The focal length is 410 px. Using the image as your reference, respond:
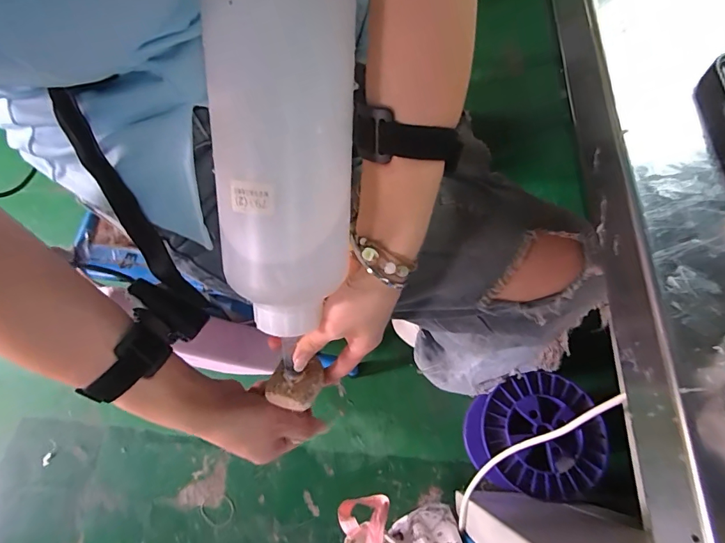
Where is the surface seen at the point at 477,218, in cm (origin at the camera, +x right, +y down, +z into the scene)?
(10.0, -4.6, 35.8)

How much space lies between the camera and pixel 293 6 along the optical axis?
0.794 feet

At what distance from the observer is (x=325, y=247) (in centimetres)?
29.1

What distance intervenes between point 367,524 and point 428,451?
22.6cm

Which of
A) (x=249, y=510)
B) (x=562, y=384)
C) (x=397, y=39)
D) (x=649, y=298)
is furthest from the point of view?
(x=249, y=510)

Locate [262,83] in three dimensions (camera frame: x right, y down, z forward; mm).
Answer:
(-62, -117, 257)

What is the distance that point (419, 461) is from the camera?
820 mm

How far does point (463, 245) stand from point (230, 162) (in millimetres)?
197

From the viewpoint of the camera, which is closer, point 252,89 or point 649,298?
point 649,298

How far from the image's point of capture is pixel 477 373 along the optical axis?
2.261ft

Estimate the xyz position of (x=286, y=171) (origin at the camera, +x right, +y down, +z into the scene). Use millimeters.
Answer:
(-50, -66, 272)

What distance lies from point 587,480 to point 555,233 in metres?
0.468

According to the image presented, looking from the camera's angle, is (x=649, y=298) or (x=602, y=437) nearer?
(x=649, y=298)

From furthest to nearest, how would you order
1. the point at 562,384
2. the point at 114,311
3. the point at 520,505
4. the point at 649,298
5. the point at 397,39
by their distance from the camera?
1. the point at 562,384
2. the point at 520,505
3. the point at 114,311
4. the point at 397,39
5. the point at 649,298

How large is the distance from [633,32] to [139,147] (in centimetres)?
37.3

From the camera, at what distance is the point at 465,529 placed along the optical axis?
61.6cm

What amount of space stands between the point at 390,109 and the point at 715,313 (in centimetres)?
20.2

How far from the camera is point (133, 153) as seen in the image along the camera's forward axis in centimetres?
30.3

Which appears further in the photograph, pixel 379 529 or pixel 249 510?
pixel 249 510

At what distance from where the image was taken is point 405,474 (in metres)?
0.813

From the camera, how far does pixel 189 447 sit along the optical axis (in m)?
0.855

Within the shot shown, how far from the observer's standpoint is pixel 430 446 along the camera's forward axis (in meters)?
0.830

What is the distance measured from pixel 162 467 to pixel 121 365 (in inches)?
26.08
